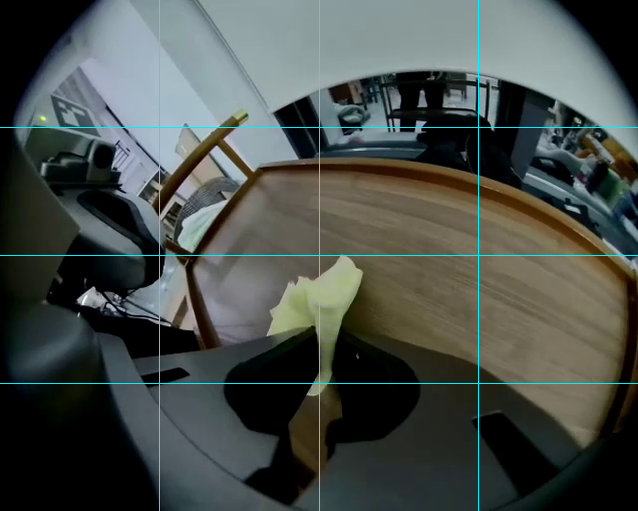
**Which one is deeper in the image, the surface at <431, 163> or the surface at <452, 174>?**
The surface at <431, 163>.

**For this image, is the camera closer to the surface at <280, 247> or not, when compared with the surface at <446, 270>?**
Nope.

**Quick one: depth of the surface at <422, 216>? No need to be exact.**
Roughly 4in.

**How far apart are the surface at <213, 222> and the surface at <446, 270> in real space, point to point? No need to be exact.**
Roughly 15in.

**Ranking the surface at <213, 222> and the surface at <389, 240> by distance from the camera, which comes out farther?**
The surface at <213, 222>.

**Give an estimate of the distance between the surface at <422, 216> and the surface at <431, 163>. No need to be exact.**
Roughly 16in.

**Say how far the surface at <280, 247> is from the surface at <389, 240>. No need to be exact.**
Roughly 5in.

